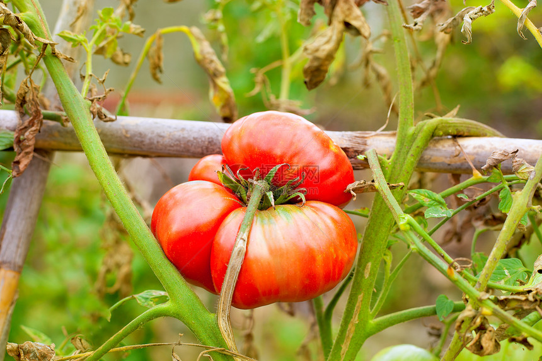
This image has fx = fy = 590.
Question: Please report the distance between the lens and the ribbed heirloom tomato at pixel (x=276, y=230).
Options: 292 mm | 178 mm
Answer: 292 mm

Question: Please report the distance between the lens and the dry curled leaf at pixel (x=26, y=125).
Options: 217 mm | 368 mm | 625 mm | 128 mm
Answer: 368 mm

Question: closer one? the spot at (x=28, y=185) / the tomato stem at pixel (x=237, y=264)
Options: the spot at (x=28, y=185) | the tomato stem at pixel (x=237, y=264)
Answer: the tomato stem at pixel (x=237, y=264)

